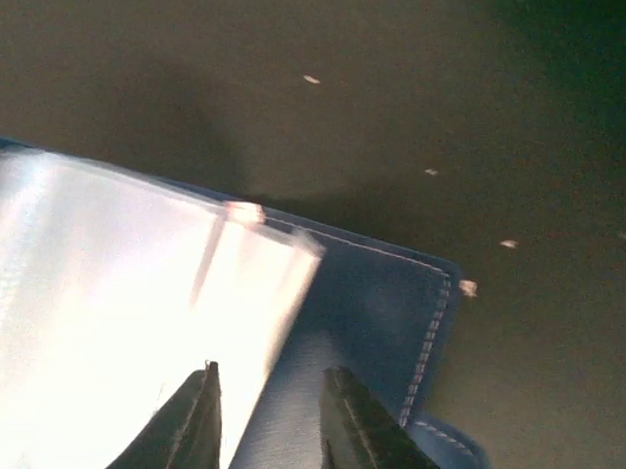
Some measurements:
Prompt: How deep is the navy cover at x=370, y=313 relative to the fingertips, in the gripper's pointing direction?
1) 2.6cm
2) 8.6cm
3) 4.7cm
Response: 3) 4.7cm

Prompt: left or right of the gripper, the navy cover at x=370, y=313?
1) left
2) right
Response: 2) right

